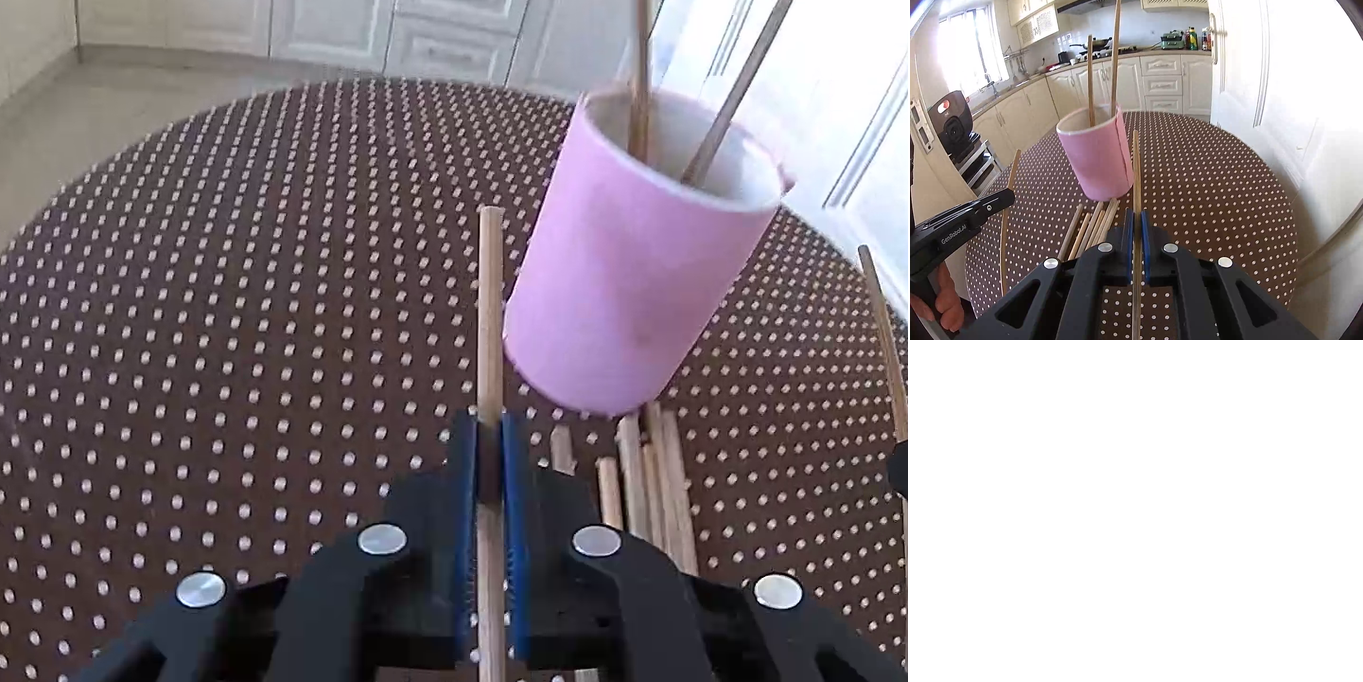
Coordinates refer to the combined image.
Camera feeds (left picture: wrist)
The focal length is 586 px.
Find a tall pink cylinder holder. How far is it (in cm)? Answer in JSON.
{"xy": [628, 274], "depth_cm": 19.7}
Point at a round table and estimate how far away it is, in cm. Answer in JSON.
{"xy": [200, 360], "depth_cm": 20.4}
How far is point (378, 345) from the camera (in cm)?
23.1
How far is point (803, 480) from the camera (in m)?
0.23
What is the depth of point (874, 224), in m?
0.49
